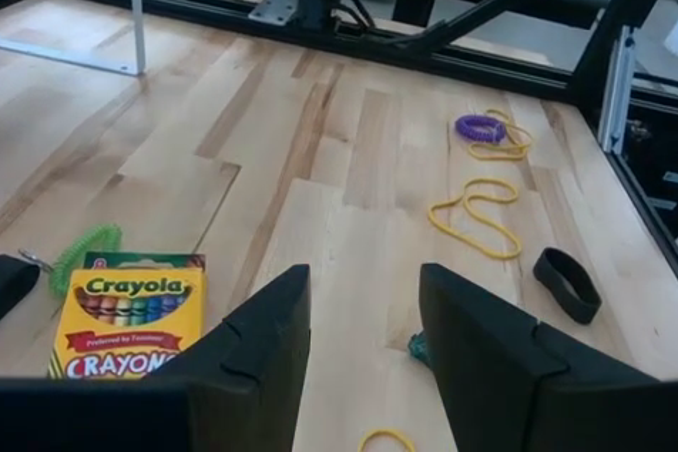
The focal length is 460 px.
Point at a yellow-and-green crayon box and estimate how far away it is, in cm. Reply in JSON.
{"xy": [131, 317], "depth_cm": 24.4}
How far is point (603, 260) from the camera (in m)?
0.366
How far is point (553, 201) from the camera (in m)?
0.420
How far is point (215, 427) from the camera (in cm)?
4.0
